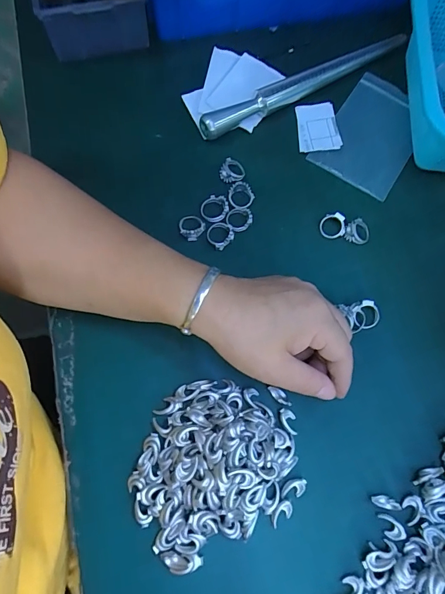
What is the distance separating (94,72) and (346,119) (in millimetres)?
264

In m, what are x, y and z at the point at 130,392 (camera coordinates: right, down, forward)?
(-0.068, 0.071, 0.283)

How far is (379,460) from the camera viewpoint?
27.8cm

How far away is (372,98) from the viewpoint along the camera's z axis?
1.203 ft

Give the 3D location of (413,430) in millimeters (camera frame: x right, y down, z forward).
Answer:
(144, 101, 288)

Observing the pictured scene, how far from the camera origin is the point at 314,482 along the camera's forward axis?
268 millimetres

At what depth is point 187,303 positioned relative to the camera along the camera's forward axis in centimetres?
24.7

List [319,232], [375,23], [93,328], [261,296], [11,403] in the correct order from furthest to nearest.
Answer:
[375,23] → [319,232] → [93,328] → [261,296] → [11,403]

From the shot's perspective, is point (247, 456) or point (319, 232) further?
point (319, 232)

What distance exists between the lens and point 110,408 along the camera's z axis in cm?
27.9

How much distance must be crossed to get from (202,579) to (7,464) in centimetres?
15.3

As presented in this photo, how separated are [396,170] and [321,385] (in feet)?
0.701

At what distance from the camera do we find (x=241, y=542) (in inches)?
10.05

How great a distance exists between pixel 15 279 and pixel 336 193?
26.8 centimetres

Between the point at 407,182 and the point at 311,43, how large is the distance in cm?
17.7

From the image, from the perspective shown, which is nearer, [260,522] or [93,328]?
[260,522]

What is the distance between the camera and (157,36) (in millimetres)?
370

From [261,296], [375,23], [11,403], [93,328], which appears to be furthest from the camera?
[375,23]

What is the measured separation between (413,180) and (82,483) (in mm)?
365

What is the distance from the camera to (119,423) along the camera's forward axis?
276 mm

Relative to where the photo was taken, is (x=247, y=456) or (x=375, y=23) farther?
(x=375, y=23)

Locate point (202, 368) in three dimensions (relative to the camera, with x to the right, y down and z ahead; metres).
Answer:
(-0.015, 0.054, 0.289)

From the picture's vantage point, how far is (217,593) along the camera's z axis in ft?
0.810
